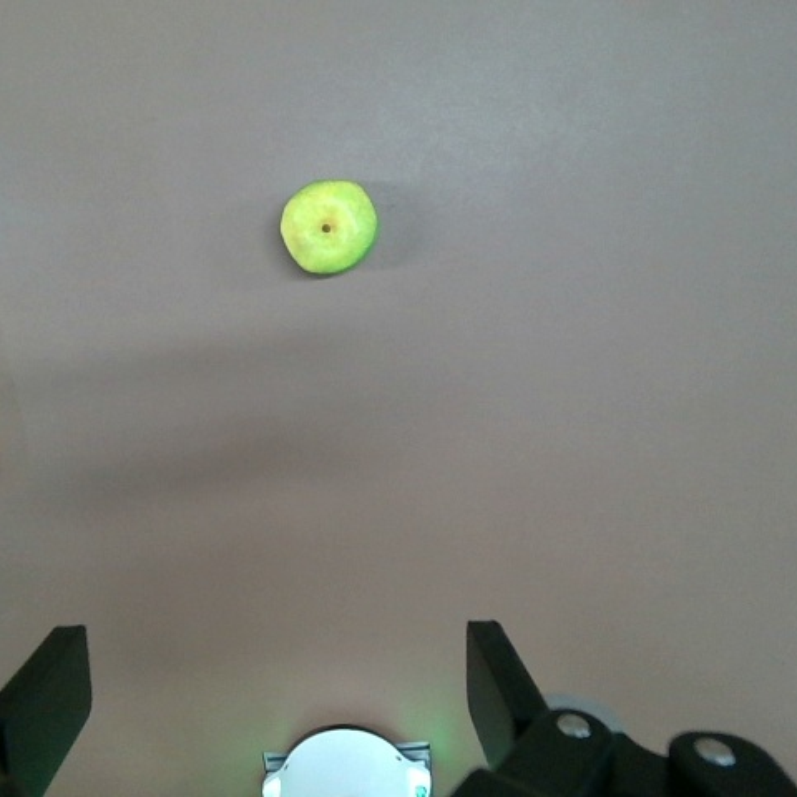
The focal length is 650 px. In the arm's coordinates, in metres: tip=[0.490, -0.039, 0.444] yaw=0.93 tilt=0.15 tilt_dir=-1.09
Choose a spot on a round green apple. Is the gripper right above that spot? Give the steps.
Round green apple: at (329, 224)
Where the gripper would land: (335, 347)
Offset right in the picture ≈ -0.001 m
Offset up in the picture ≈ 0.109 m
Picture right, in the arm's axes = (cos(yaw), sin(yaw)) = (cos(0.93), sin(0.93)) = (0.598, 0.802)
Picture up, in the arm's axes = (-sin(yaw), cos(yaw)) = (-0.802, 0.598)
Move = offset right * picture right + offset up * picture up = -0.001 * (0.598, 0.802) + 0.109 * (-0.802, 0.598) = (-0.088, 0.064) m
Goal = tip + move = (0.490, -0.039) + (-0.088, 0.064) = (0.402, 0.025) m
Distance to move = sqrt((-0.088)^2 + 0.064^2) = 0.109 m
Lined up (within 0.02 m)? 0.109 >= 0.02, so no
